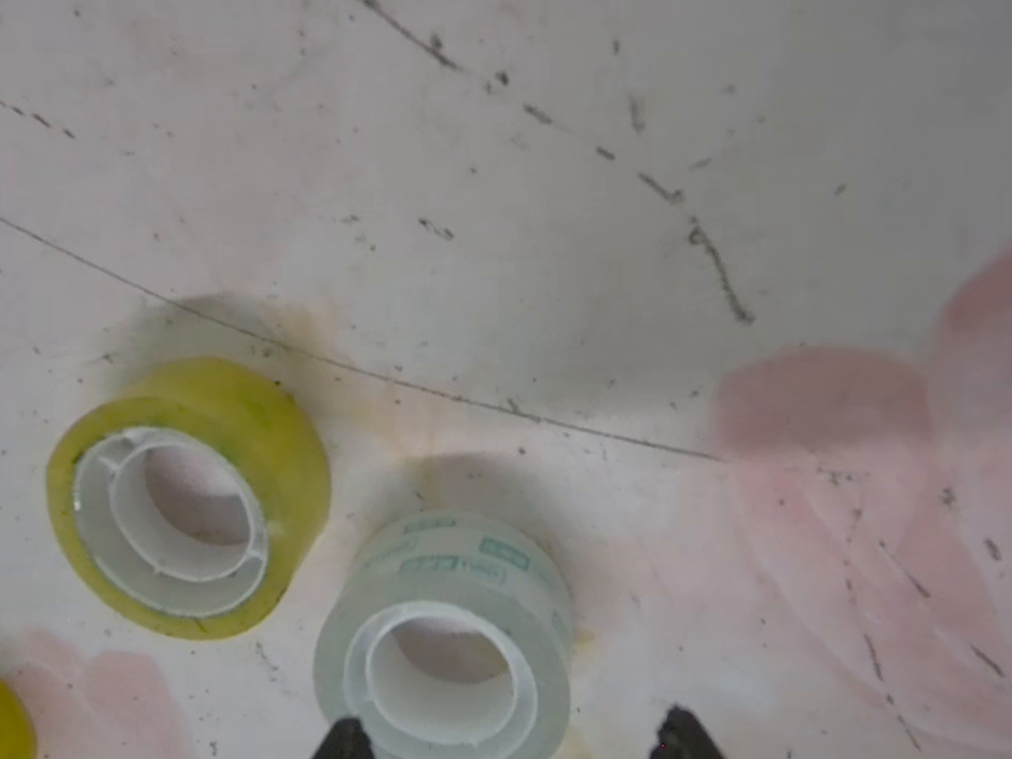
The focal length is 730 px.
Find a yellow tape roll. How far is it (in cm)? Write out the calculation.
Position in the image: (209, 415)
Opposite edges: (81, 577), (312, 427)
Size in the image = √((312 - 81)² + (577 - 427)²) = 275 px
True size ≈ 4.9 cm
Distance = focal length × true size / size in the image = 730 × 4.9 / 275 = 13.0 cm
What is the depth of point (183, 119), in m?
0.121
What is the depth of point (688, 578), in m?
0.137
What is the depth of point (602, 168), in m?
0.115
